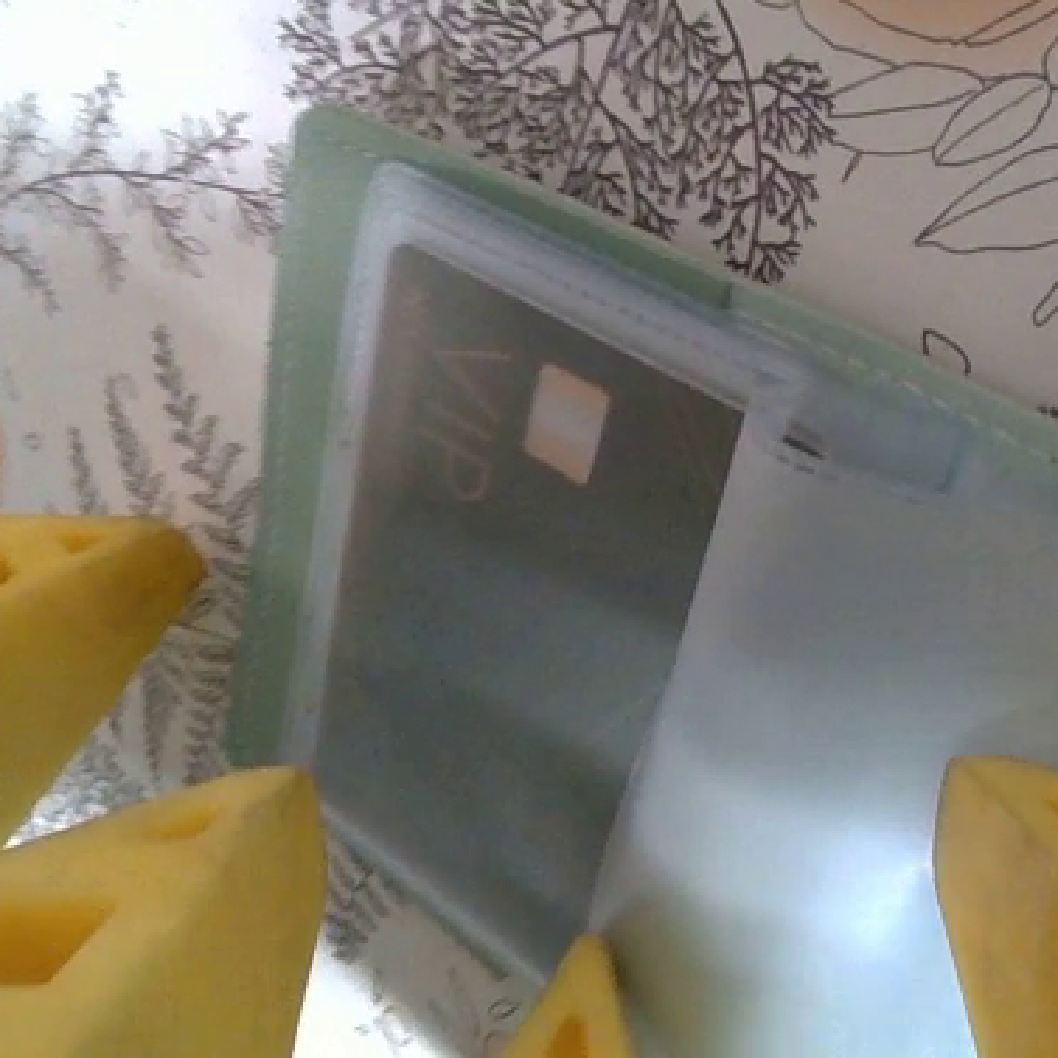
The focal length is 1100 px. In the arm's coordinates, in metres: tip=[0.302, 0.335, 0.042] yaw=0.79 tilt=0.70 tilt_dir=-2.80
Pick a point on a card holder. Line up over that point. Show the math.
Card holder: at (649, 576)
Spot straight below the gripper: (766, 715)
Error right in the picture ≈ -0.016 m
Error up in the picture ≈ 0.011 m
Picture right, in the arm's axes = (cos(yaw), sin(yaw)) = (cos(0.79), sin(0.79)) = (0.704, 0.710)
Picture up, in the arm's axes = (-sin(yaw), cos(yaw)) = (-0.710, 0.704)
Move = error right × picture right + error up × picture up = -0.016 × (0.704, 0.710) + 0.011 × (-0.710, 0.704) = (-0.019, -0.004) m
Target = tip + move = (0.302, 0.335) + (-0.019, -0.004) = (0.283, 0.331) m
Length of the move = √((-0.019)² + (-0.004)²) = 0.019 m
Lined up before the move (within 0.02 m)? 0.019 < 0.02, so yes
